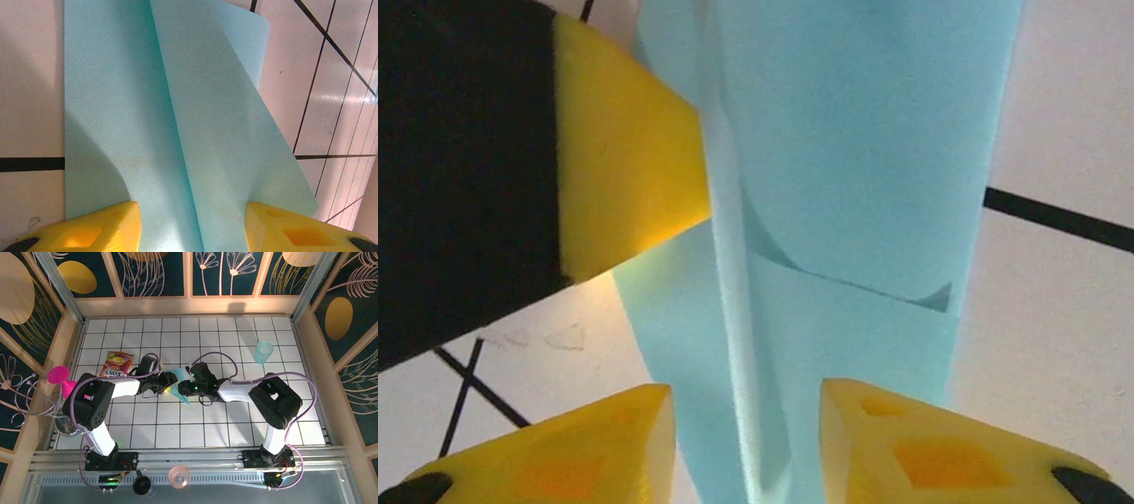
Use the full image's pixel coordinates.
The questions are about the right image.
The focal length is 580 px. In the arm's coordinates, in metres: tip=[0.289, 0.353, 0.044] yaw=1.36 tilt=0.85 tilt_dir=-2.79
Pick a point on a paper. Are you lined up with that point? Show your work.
Paper: pixel (864, 90)
Going straight down, the gripper lands at: (824, 393)
Offset right in the picture ≈ 0.014 m
Offset up in the picture ≈ 0.062 m
Picture right, in the arm's axes = (cos(yaw), sin(yaw)) = (cos(1.36), sin(1.36)) = (0.209, 0.978)
Picture up, in the arm's axes = (-sin(yaw), cos(yaw)) = (-0.978, 0.209)
Move = offset right × picture right + offset up × picture up = 0.014 × (0.209, 0.978) + 0.062 × (-0.978, 0.209) = (-0.058, 0.027) m
Goal = tip + move = (0.289, 0.353) + (-0.058, 0.027) = (0.231, 0.380) m
Distance to move = √((-0.058)² + 0.027²) = 0.064 m
Lined up (within 0.02 m)? 0.064 ≥ 0.02, so no
